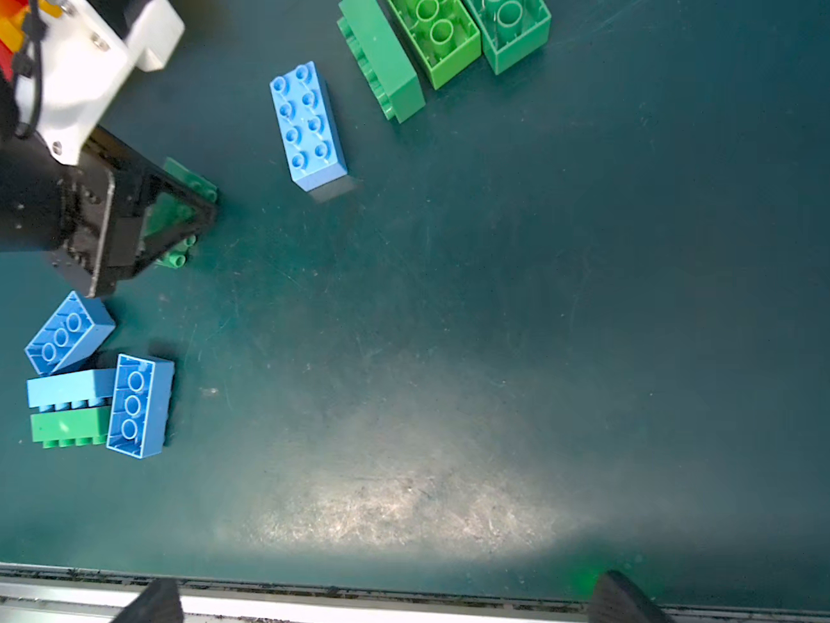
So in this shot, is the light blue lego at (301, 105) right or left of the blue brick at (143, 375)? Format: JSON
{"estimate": "right"}
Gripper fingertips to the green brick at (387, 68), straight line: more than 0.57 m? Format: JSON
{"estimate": false}
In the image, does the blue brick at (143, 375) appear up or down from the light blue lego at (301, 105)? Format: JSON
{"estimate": "down"}
